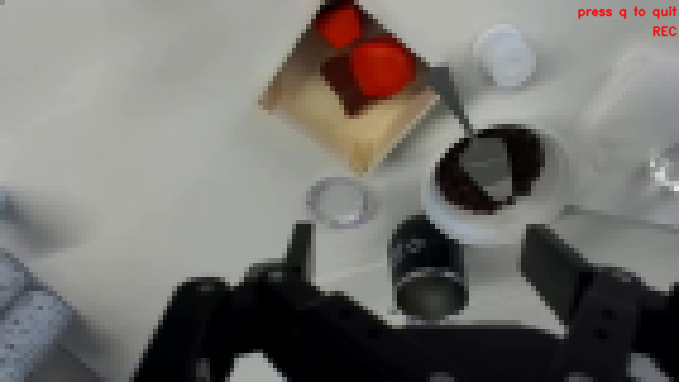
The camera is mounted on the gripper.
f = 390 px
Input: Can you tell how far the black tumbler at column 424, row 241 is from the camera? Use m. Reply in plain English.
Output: The black tumbler at column 424, row 241 is at a depth of 0.438 metres.
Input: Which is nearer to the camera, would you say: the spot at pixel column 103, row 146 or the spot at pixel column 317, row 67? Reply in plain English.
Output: In this photo, of the spot at pixel column 103, row 146 and the spot at pixel column 317, row 67, the one closer to the camera is the spot at pixel column 317, row 67.
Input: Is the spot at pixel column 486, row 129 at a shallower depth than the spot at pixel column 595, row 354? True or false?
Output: False
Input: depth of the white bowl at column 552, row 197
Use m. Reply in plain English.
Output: Along the camera's viewing axis, the white bowl at column 552, row 197 is 0.423 metres out.
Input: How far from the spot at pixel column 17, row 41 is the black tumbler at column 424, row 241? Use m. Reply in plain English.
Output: The spot at pixel column 17, row 41 lies at a distance from the black tumbler at column 424, row 241 of about 0.476 metres.
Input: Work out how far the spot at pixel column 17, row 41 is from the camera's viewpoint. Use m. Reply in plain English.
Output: Looking through the camera, the spot at pixel column 17, row 41 is about 0.400 metres away.
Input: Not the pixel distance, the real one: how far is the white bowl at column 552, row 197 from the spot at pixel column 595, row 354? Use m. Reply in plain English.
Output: Going straight from the white bowl at column 552, row 197 to the spot at pixel column 595, row 354 covers 0.391 metres.
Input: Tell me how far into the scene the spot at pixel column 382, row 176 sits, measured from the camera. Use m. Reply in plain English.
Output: The spot at pixel column 382, row 176 has a depth from the camera of 0.470 metres.
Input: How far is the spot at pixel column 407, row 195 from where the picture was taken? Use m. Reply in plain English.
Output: The spot at pixel column 407, row 195 sits 0.483 metres from the camera.
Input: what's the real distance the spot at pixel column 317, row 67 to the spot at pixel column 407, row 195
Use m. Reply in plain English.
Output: The spot at pixel column 317, row 67 and the spot at pixel column 407, row 195 are 0.189 metres apart.
